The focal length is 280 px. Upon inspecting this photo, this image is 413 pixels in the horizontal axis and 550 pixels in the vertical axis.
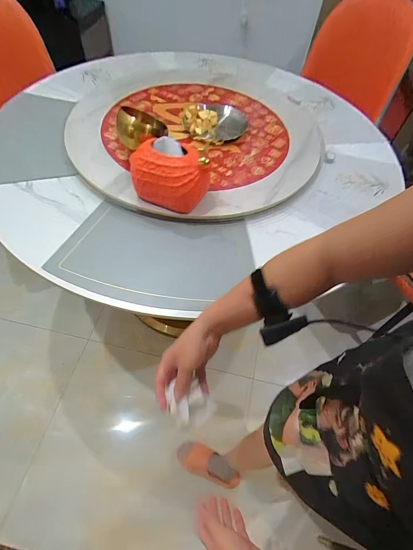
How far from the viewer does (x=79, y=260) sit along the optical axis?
66.5 cm

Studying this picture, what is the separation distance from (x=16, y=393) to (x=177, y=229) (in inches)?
41.57

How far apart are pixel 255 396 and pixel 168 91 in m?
1.275

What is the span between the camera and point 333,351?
1.177 m

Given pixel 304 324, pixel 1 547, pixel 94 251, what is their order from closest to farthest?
pixel 304 324 → pixel 94 251 → pixel 1 547

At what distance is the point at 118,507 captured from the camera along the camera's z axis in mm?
875

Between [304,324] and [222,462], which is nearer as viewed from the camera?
[304,324]

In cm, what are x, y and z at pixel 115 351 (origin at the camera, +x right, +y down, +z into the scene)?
(-43.9, 37.8, 128.0)

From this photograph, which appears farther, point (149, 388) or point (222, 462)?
point (149, 388)

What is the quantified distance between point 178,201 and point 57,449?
1.033 m

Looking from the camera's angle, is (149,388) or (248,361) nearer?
(149,388)

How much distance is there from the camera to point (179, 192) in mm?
687

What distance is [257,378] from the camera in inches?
49.46

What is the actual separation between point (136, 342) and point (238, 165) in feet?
2.923

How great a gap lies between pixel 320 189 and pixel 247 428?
93.8cm

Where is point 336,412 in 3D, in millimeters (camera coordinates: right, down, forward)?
(211, 226, 420)

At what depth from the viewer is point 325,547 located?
2.690 feet

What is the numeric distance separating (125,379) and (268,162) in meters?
1.010

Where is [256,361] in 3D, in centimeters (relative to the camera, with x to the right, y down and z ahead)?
(24.2, 43.0, 128.7)

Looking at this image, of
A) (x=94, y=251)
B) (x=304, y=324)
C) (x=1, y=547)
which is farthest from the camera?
(x=1, y=547)

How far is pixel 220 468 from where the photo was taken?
3.099ft

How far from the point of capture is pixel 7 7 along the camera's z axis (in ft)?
4.317

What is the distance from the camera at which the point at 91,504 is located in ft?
2.862
